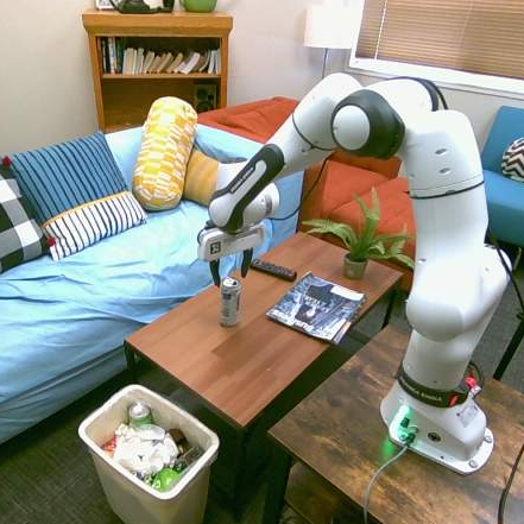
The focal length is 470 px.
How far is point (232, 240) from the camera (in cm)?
124.3
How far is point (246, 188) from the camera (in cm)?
98.0
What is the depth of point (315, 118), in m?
0.847
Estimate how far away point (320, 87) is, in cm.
83.6
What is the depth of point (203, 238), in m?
1.198
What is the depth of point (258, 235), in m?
1.282
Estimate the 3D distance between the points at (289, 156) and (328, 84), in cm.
14.5
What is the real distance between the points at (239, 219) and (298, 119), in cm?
25.1
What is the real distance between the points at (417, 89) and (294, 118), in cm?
22.3
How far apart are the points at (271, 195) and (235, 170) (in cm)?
10.6
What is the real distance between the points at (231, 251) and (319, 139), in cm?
45.0
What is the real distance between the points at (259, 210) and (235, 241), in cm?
18.6
